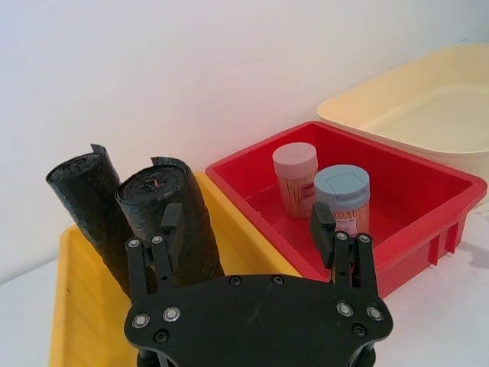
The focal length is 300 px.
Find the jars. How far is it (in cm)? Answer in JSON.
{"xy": [294, 180], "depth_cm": 33.5}
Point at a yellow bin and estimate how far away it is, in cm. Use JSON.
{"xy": [72, 306], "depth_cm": 25.5}
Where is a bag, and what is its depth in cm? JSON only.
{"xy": [164, 187], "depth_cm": 17.8}
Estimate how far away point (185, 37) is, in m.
0.391
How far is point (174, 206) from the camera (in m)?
0.170
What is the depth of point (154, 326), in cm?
9.7
